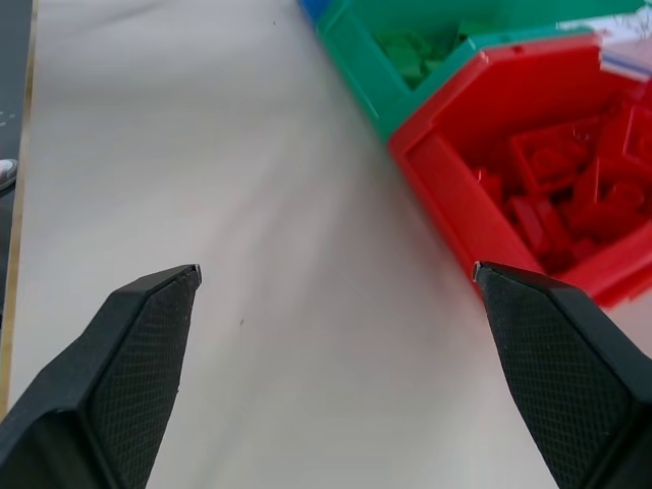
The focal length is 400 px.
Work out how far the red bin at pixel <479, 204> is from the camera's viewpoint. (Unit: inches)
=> It's roughly 7.6 in from the lens.
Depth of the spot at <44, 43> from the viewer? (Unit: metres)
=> The camera is 0.302 m from the spot at <44, 43>.
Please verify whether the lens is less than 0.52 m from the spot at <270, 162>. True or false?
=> True
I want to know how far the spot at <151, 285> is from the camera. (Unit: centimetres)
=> 7.7 cm.
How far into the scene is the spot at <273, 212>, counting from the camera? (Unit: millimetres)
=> Its depth is about 232 mm.
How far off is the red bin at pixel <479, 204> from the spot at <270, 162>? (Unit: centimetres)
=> Straight line: 12.8 cm.
